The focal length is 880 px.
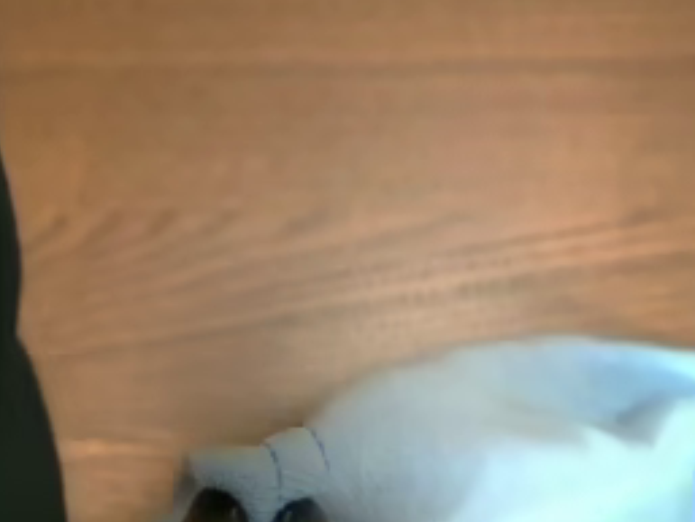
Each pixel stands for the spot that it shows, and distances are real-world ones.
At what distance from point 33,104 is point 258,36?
13.6 cm

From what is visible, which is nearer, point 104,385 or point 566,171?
point 104,385

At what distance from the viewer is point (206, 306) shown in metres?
0.47

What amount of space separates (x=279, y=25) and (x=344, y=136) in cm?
7.8

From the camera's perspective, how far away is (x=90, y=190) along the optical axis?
0.48 m

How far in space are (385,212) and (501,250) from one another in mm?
67

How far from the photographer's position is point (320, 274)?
48.3 centimetres

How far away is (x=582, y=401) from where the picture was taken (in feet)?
1.57

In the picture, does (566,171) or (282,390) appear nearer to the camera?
(282,390)

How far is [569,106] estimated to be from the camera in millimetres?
514

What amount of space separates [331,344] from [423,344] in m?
0.05

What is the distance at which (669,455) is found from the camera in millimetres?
463

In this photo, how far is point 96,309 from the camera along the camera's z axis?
47.0 cm

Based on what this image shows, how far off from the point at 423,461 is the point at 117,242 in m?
0.20

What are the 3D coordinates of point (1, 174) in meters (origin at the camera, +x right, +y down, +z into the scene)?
(-0.195, -0.049, 0.478)

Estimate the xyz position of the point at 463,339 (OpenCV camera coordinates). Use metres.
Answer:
(0.061, 0.042, 0.482)

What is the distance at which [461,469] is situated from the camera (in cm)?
45.1

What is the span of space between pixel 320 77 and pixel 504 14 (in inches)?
4.56

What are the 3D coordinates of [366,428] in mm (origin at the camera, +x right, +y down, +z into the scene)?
(9, 87, 463)

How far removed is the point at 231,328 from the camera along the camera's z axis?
474 mm
